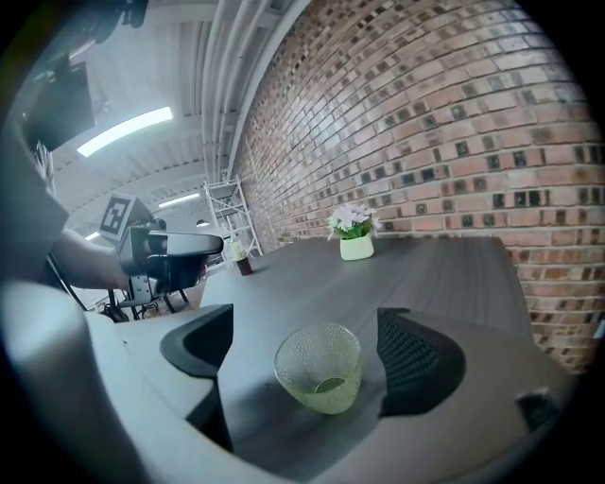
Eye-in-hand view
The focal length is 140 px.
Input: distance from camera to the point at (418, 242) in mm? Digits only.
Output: 450
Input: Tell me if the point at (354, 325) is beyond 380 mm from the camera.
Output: No
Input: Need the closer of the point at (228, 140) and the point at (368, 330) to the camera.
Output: point at (368, 330)
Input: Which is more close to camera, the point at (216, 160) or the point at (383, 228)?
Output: point at (383, 228)
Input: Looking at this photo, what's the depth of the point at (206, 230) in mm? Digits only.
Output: 4446
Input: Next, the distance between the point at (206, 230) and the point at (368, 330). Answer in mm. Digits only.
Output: 5514
